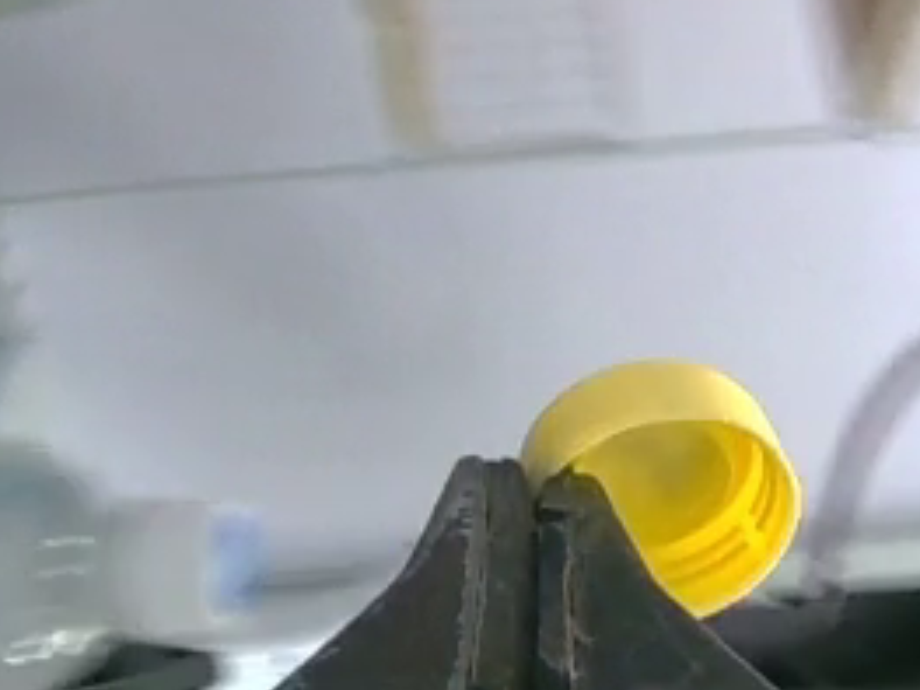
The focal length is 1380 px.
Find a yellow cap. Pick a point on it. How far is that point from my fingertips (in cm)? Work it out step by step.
Where the fingertips would meet: pixel (528, 484), depth ≈ 14.9 cm
Yellow cap: pixel (690, 467), depth ≈ 15.5 cm
Ahead = object depth - fingertip depth = 15.5 - 14.9 = 0.6 cm
Right of the fingertips ≈ 1.8 cm
Down from the fingertips ≈ -0.1 cm
Total distance = √(ahead² + right² + down²) = √(0.6² + 1.8² + (-0.1)²) = 1.9 cm
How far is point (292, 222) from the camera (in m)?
0.75
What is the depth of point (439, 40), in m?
0.48
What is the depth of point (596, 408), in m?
0.15
